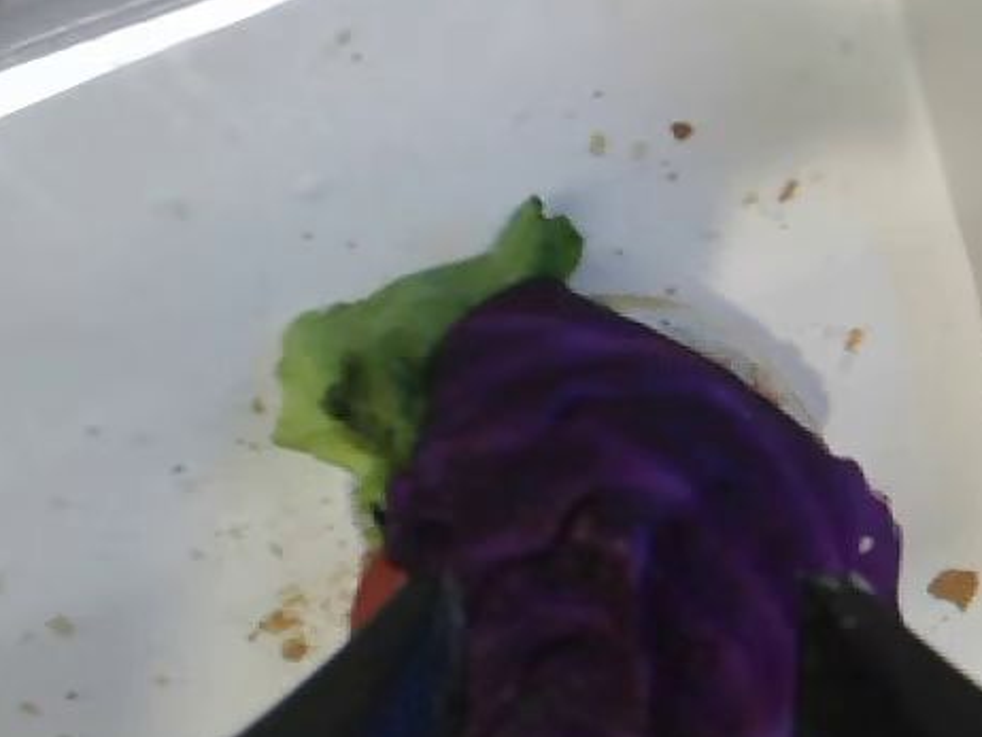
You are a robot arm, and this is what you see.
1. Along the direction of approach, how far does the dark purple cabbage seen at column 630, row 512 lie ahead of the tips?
3.8cm.
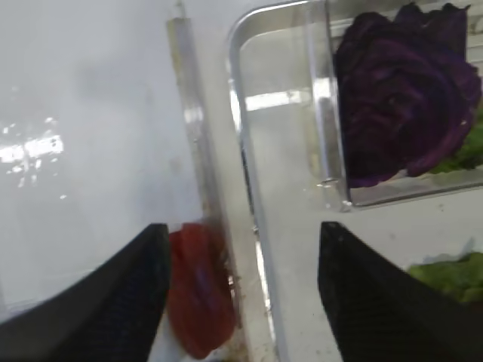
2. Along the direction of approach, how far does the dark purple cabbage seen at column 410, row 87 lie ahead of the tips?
13.7cm.
